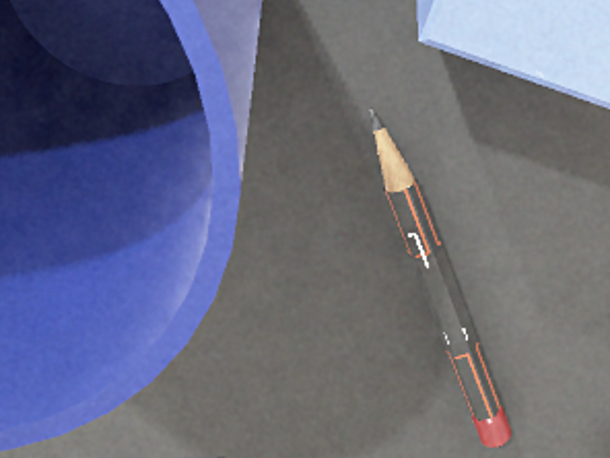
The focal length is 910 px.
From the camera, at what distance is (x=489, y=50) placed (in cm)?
15.1

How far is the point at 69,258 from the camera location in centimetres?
15.2

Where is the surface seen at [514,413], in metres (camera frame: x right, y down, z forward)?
(0.055, 0.048, 0.242)

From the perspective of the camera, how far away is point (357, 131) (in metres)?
0.209

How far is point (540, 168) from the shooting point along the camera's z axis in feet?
0.684

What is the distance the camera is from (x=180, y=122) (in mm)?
180

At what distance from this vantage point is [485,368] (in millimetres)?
230

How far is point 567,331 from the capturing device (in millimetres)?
228

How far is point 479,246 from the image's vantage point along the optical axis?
0.721ft

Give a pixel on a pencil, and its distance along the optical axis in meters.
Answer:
[442,291], 0.218 meters
